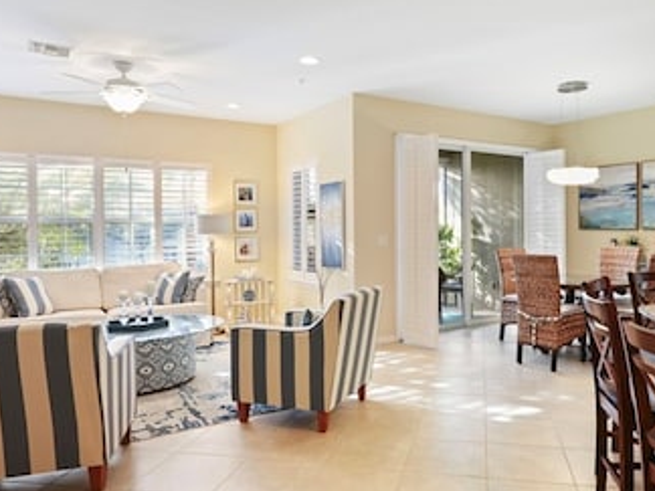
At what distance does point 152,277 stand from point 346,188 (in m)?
2.48

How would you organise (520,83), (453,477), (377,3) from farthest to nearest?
(520,83) > (377,3) > (453,477)

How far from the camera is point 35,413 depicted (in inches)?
109

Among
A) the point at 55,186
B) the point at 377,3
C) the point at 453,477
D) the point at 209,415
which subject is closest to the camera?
the point at 453,477

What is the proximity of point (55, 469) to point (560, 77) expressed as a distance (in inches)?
195

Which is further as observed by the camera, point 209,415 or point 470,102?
point 470,102

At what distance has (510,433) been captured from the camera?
330 cm

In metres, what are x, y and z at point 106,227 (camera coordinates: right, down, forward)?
(-2.54, -0.23, 6.59)

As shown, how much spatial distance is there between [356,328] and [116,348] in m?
1.47

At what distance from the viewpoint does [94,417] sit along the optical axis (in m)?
2.80

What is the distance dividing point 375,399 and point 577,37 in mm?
3171

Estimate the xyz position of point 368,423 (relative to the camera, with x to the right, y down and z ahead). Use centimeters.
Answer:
(31, 119, 361)

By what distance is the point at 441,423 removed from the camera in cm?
354

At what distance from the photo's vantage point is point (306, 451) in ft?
10.6

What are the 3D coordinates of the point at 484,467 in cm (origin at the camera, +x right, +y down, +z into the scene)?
(88, 123, 289)

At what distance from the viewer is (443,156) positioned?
22.1ft

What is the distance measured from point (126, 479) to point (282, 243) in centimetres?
464

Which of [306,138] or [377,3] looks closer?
[377,3]

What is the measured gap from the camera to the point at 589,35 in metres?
3.72

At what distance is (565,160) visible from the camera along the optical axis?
687cm

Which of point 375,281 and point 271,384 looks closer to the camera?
point 271,384

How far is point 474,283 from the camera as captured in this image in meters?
6.83

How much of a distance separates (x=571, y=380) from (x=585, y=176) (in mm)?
2257
